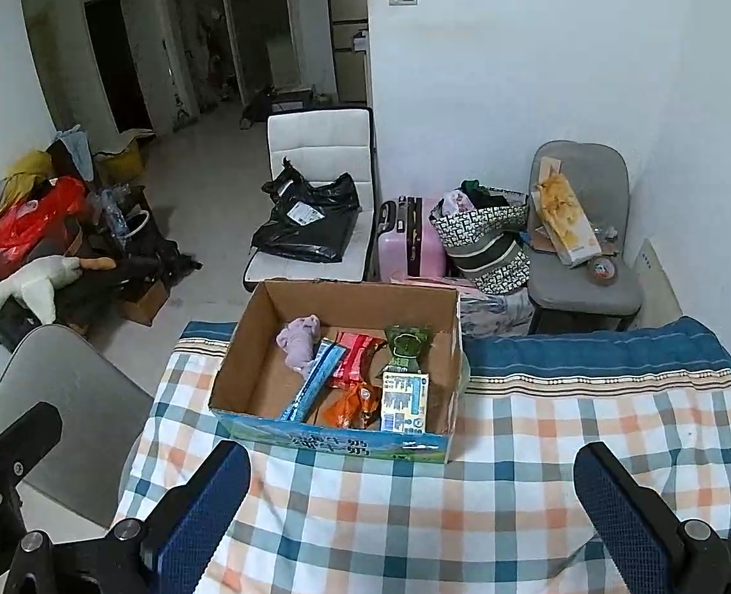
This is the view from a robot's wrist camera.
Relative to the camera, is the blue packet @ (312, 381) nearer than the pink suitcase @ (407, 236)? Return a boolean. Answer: true
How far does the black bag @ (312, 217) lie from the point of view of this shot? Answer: Roughly 136.2 cm from the viewpoint.
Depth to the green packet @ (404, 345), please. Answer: About 59.6 cm from the camera.
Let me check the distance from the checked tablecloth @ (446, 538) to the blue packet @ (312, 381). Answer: I get 29.6 cm.
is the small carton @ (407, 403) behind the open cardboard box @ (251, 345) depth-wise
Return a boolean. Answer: false
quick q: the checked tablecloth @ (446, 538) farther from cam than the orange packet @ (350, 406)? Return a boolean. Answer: false
